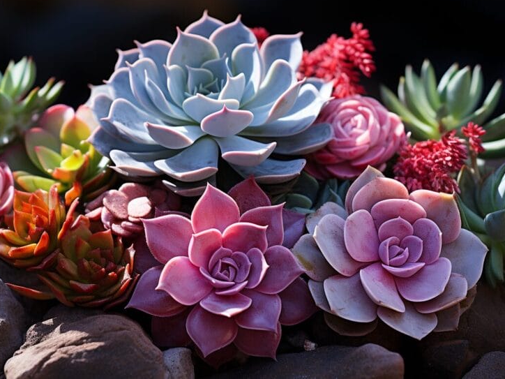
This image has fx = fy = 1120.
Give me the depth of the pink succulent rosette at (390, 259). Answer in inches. Approx. 24.4 inches
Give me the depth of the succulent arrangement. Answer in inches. Approx. 25.2 inches
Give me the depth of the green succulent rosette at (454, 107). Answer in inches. Approx. 29.4 inches
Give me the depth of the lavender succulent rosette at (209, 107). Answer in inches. Approx. 25.4 inches
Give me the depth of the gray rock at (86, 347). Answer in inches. Approx. 23.2 inches
